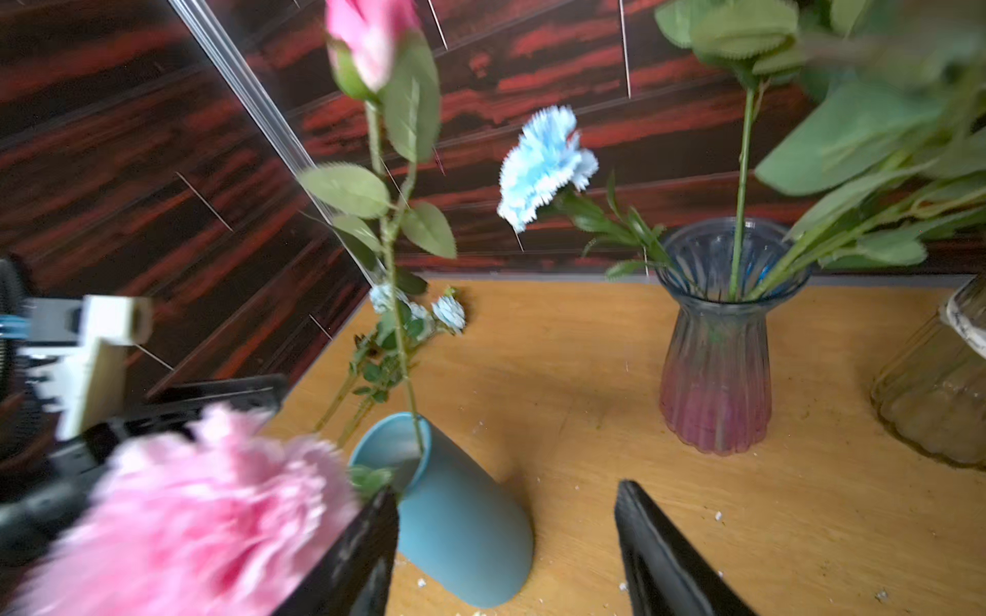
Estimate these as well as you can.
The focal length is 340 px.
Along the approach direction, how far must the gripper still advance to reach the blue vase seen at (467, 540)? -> 10.3 centimetres
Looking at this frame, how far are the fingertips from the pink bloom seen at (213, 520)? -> 7.5 centimetres
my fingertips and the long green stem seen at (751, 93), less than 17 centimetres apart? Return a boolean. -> false
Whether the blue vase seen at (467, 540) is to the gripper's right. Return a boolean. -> false
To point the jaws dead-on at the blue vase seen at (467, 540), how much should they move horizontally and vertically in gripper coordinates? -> left 2.6 centimetres and down 18.8 centimetres
